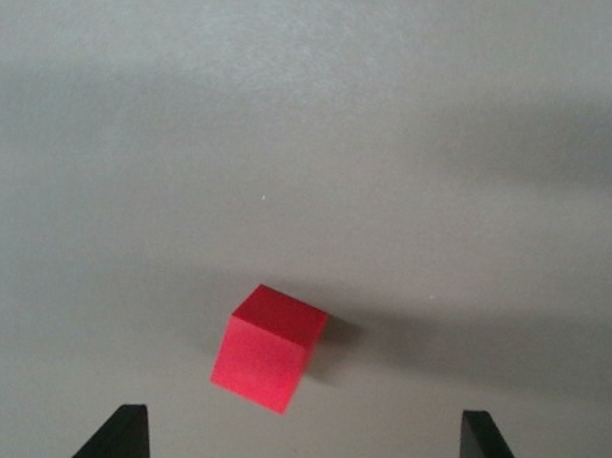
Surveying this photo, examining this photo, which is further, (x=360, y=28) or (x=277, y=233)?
(x=277, y=233)

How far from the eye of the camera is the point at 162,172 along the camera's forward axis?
0.817 feet

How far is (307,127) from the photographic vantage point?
224 millimetres

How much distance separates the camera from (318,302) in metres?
0.244

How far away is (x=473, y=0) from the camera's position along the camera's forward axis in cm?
19.4

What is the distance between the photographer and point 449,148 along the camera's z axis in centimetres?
21.0

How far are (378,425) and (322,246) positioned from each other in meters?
0.092

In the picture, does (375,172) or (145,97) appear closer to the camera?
(375,172)

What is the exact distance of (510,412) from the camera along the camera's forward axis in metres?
0.231

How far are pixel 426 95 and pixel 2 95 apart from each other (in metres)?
0.199

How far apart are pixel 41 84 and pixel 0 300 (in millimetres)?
122

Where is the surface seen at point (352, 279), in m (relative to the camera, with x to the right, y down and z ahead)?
(0.021, 0.023, 0.236)

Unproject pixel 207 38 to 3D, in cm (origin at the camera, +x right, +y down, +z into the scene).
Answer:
(-4.1, -8.0, 22.7)

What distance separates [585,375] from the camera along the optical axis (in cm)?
21.7

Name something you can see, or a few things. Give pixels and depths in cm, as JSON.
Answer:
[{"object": "red cube", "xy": [267, 347], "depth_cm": 22.3}]

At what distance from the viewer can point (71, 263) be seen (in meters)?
0.276

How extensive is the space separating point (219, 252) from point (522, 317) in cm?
13.8

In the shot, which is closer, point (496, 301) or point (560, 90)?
point (560, 90)
